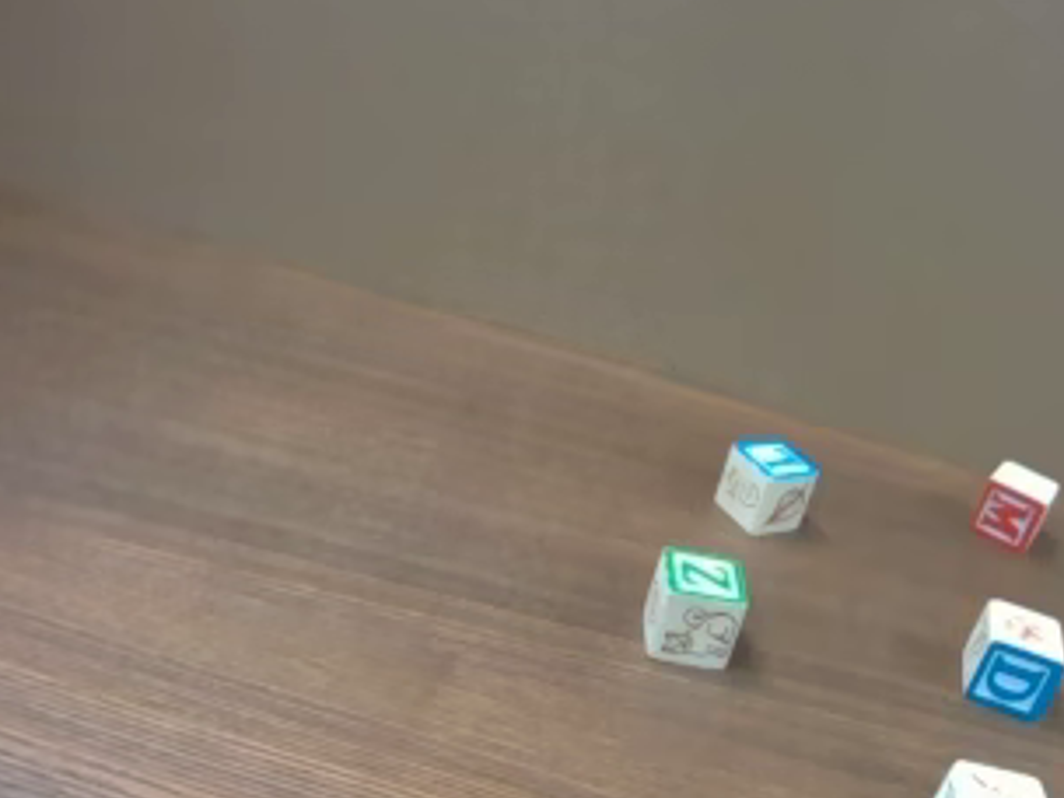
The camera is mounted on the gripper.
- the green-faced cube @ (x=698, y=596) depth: 15.7 inches.
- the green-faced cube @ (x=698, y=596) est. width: 1.3 inches.
